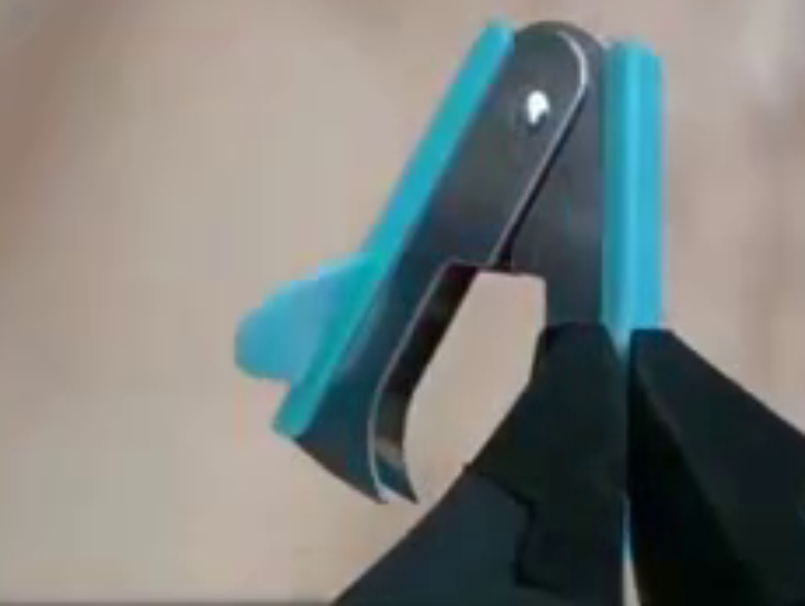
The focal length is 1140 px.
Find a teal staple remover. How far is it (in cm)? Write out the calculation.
Position in the image: (526, 197)
Edges: (331, 468), (659, 68)
Span in the image = sqrt((659 - 331)^2 + (468 - 68)^2) = 517 px
Actual span ≈ 5.6 cm
Distance from the camera = focal length * actual span / span in the image = 1140 * 5.6 / 517 = 12.3 cm
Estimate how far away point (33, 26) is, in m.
0.247
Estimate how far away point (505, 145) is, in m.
0.117
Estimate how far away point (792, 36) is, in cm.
49.5
